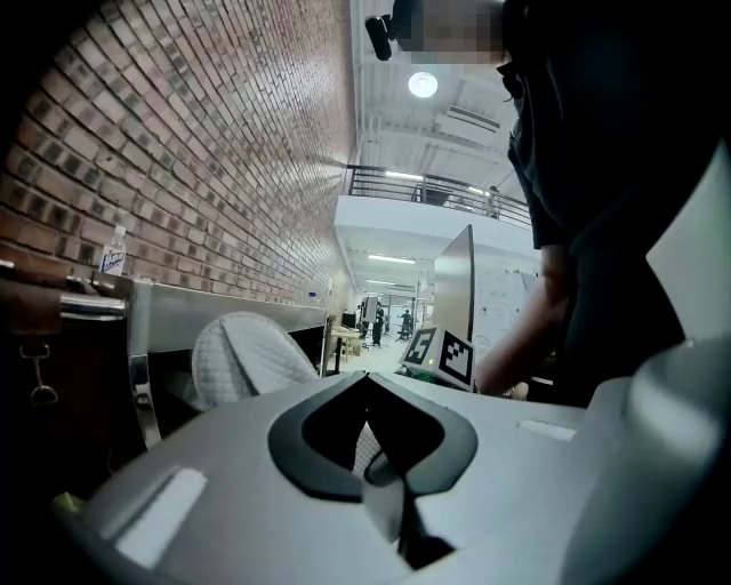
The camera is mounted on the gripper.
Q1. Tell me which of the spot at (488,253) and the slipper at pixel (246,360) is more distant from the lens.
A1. The spot at (488,253).

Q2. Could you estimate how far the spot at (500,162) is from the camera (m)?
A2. 3.469 meters.

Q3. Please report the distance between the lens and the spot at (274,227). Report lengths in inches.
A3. 43.6 inches.

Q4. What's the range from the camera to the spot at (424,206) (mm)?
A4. 2808 millimeters.

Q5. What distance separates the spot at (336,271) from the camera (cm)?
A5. 350.9 centimeters.

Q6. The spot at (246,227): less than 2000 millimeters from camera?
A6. Yes.

